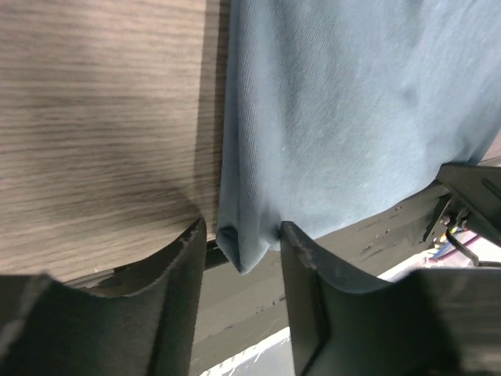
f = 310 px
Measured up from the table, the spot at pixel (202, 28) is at 0.000 meters.
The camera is 0.106 meters above the table.
